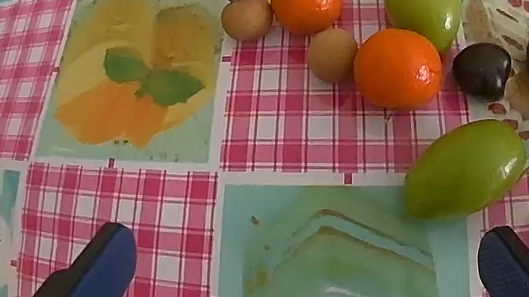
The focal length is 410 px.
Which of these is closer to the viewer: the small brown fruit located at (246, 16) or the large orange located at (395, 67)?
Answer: the large orange
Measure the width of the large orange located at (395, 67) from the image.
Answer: 39 millimeters
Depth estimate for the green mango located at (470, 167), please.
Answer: 155 millimeters
